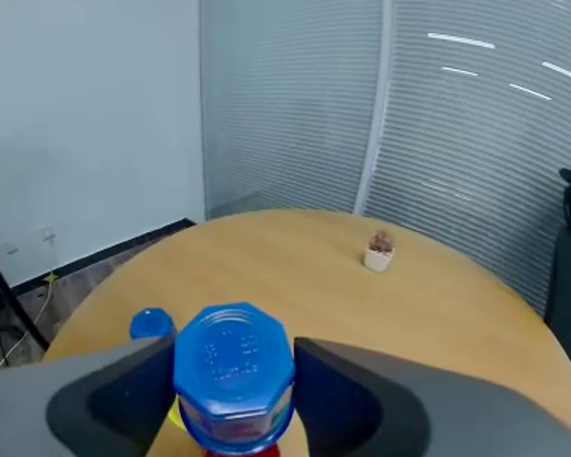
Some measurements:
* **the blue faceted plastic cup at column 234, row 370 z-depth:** 8.5 cm
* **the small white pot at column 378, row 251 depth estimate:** 48.1 cm
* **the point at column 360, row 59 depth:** 77.8 cm
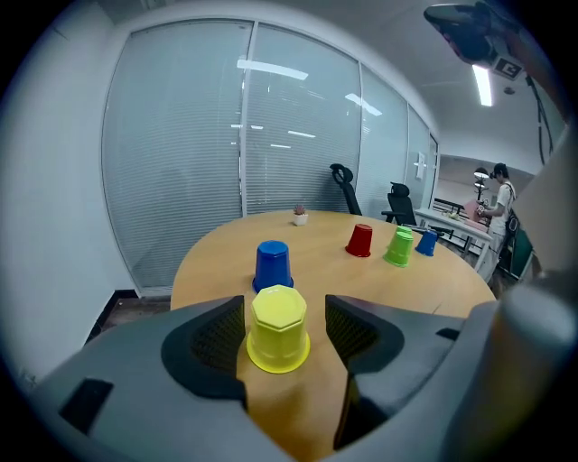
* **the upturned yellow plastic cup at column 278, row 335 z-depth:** 7.4 cm
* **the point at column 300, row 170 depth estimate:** 103.0 cm
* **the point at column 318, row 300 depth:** 20.6 cm
